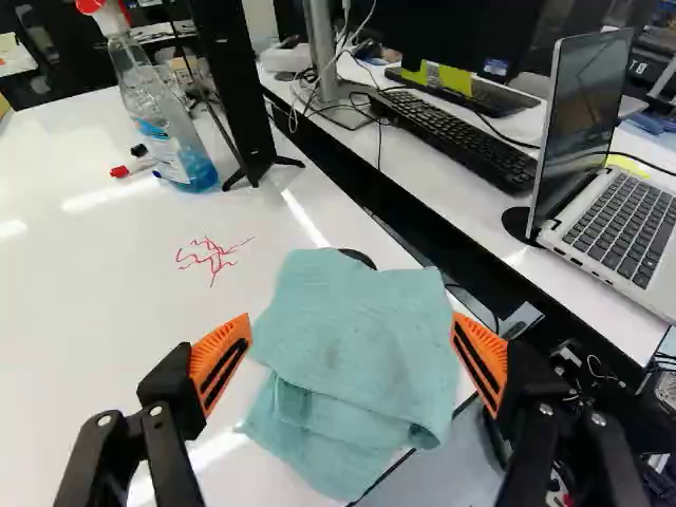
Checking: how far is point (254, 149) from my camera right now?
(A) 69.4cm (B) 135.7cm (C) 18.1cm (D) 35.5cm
(D)
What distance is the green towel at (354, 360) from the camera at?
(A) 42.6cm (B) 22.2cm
(B)
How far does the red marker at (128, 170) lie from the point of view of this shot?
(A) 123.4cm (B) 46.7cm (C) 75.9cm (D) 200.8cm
(B)
